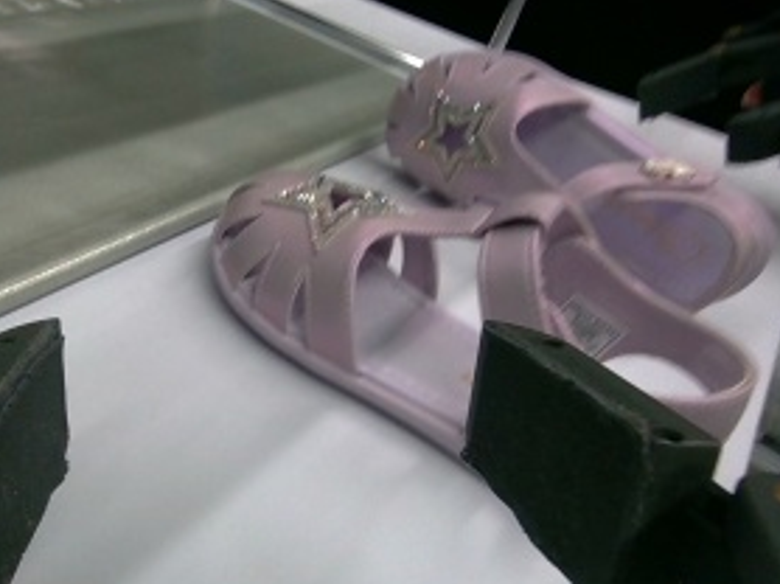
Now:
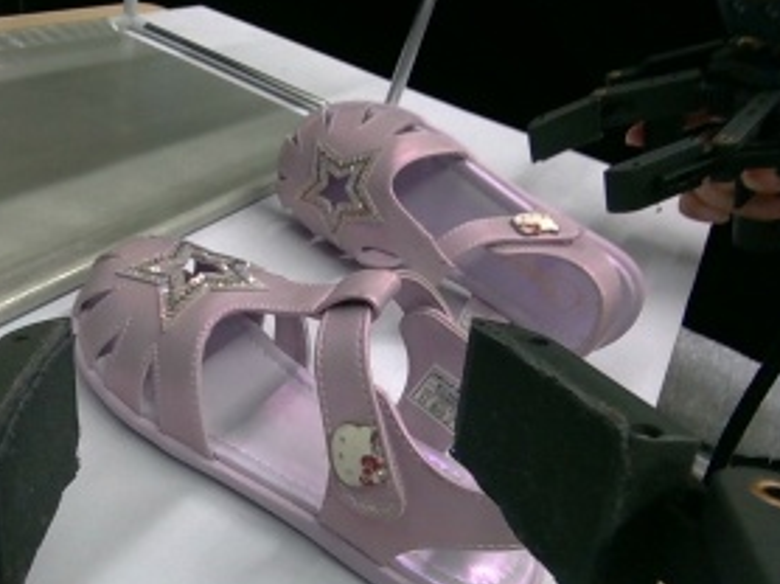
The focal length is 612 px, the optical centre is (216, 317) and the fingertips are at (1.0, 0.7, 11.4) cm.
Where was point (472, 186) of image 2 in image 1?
[592, 136]
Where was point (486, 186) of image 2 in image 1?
[607, 136]
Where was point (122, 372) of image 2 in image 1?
[270, 292]
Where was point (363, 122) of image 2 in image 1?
[484, 71]
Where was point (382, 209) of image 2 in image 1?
[503, 155]
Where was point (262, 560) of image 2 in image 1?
[404, 471]
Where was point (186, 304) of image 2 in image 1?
[337, 229]
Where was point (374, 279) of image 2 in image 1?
[538, 201]
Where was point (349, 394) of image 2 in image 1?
[514, 308]
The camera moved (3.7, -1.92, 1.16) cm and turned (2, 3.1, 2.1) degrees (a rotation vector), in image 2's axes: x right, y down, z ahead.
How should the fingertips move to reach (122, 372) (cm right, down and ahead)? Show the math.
Same point in image 1: (270, 292)
Lens distortion: small
Without the rotation = (270, 292) rotated by (-2, -3.1, -2.1) degrees = (236, 312)
Disparity in x = 236 − 122 = 114 px
Pixels from centre = 236 − 216 = 20 px
Depth = (focal length × move right − pixels from centre × move ahead) / disparity = (612 × 3.7 − 20 × 1.16) / 114 = (2264.4 − 23.2) / 114 = 2241.2 / 114 = 19.7 cm
Right of the camera = (x − centre x) × depth / focal length = (122 − 216) × 19.7 / 612 = -3.0 cm
Down from the camera = (y − centre y) × depth / focal length = (372 − 317) × 19.7 / 612 = 1.8 cm
Offset = (right, down, depth) − fingertips = (-3.0, 1.8, 19.7) − (1.0, 0.7, 11.4) = (-4.0, 1.1, 8.3) cm
Would the fingertips close on that exact spot? no
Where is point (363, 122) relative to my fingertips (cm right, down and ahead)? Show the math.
Same point in image 1: (484, 71)
Lens distortion: small
Without the rotation = (484, 71) rotated by (-2, -3.1, -2.1) degrees = (434, 92)
Disparity in x = 434 − 363 = 71 px
Pixels from centre = 434 − 216 = 218 px
Depth = (focal length × move right − pixels from centre × move ahead) / disparity = (612 × 3.7 − 218 × 1.16) / 71 = (2264.4 − 252.88) / 71 = 2011.52 / 71 = 28.3 cm
Right of the camera = (x − centre x) × depth / focal length = (363 − 216) × 28.3 / 612 = 6.8 cm
Down from the camera = (y − centre y) × depth / focal length = (122 − 317) × 28.3 / 612 = -9.0 cm
Offset = (right, down, depth) − fingertips = (6.8, -9.0, 28.3) − (1.0, 0.7, 11.4) = (5.8, -9.7, 16.9) cm
Would the fingertips close on that exact spot? no
